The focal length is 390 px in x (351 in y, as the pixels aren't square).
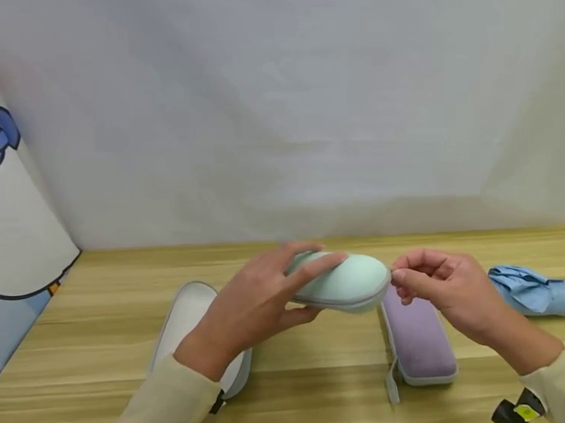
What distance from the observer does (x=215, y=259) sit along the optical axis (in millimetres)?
701

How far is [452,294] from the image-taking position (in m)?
0.361

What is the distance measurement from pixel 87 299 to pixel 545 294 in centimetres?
73.5

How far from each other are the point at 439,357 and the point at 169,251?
50.3 cm

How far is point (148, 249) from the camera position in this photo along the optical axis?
0.758 meters

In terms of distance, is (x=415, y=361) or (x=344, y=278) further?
(x=415, y=361)

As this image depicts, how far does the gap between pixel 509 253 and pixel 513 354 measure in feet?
1.251

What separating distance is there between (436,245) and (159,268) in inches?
20.03

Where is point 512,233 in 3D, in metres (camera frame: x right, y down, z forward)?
(0.450, 0.048, 0.717)

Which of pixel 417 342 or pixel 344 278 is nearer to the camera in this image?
pixel 344 278

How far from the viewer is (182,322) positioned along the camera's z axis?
587 mm

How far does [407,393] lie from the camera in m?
0.491

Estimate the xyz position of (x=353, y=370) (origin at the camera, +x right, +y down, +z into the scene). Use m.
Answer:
(0.100, 0.248, 0.536)

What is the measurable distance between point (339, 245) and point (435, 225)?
19.7 cm

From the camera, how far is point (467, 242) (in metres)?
0.703

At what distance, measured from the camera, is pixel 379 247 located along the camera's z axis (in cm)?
68.0

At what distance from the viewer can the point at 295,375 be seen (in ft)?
1.777

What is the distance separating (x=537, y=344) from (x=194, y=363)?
320 millimetres

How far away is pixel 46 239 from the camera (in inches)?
27.99

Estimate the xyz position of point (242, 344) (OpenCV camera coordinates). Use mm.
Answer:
(-39, 148, 395)
